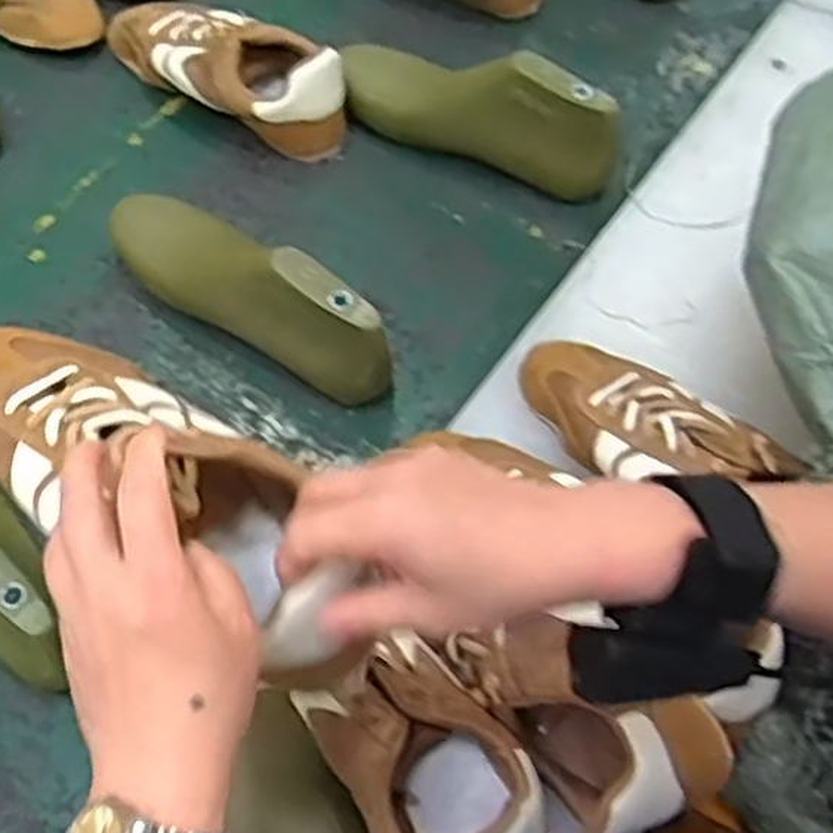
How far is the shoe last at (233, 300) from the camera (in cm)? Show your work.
Edges: (112, 210), (392, 372)
Actual size: about 25.6 cm
Size in the image = sqrt((392 - 112)^2 + (372 - 210)^2) = 323 px
Focal length: about 960 px
Depth = focal length * actual size / size in the image = 960 * 25.6 / 323 = 76.1 cm
